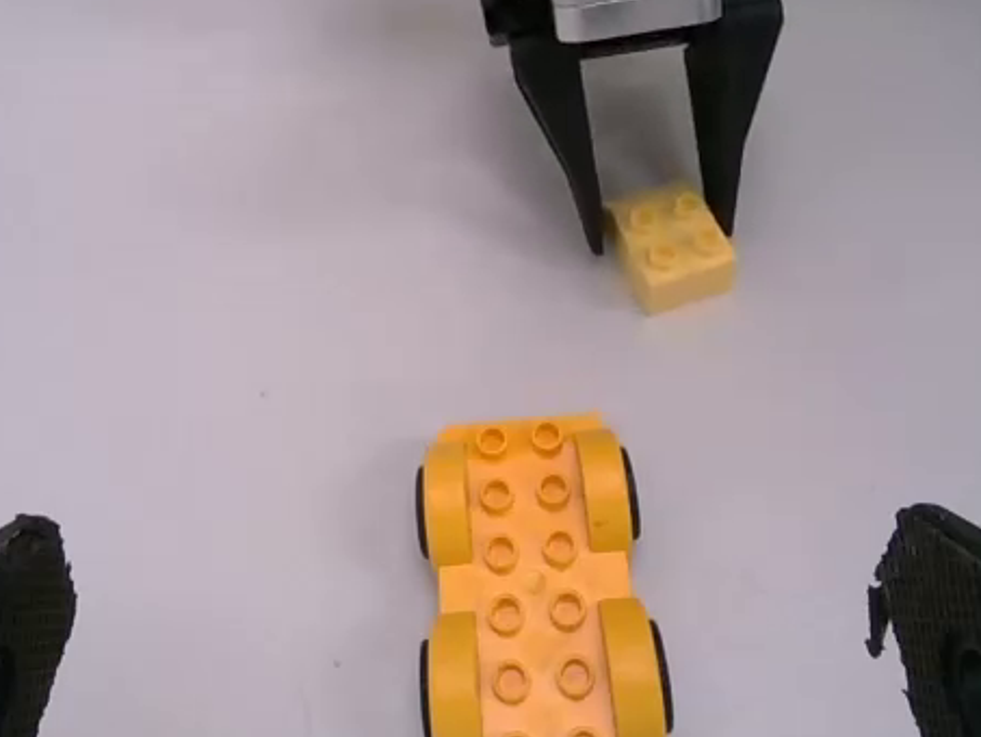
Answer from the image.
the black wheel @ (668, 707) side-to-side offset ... right 5 centimeters
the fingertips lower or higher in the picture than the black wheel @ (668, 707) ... higher
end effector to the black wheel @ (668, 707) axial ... 7 centimeters
